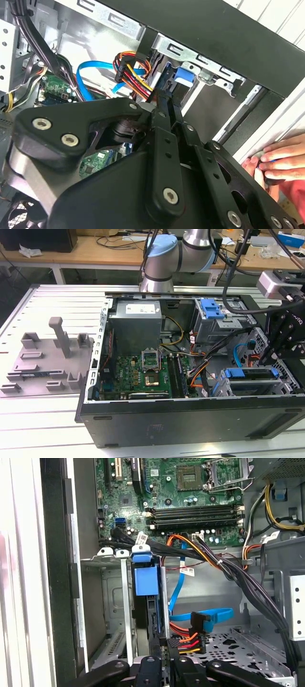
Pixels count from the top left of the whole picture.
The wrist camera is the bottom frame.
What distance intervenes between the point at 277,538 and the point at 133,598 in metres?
0.207

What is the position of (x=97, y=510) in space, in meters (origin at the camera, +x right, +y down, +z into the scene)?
(-0.089, -0.105, 0.311)

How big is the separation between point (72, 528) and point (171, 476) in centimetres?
22.0

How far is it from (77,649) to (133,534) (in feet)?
0.667

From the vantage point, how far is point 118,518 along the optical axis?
314 millimetres

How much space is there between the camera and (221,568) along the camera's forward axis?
260 millimetres

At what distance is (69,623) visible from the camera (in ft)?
0.538

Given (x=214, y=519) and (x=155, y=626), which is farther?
(x=214, y=519)

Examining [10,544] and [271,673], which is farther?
[10,544]

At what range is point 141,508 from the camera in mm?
319

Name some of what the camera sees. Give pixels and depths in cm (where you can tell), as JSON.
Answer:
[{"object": "blue data cable", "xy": [223, 614]}, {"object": "disk", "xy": [146, 581], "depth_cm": 17.9}]

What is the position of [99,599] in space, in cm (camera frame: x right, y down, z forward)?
(-8.4, 3.9, 30.3)

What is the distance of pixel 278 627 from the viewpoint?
0.205 metres

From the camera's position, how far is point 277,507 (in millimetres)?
326

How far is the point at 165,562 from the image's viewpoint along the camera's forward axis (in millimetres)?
335

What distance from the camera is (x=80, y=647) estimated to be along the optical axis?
17.1 cm

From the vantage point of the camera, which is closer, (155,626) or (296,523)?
(155,626)

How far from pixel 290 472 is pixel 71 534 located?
31.8 centimetres
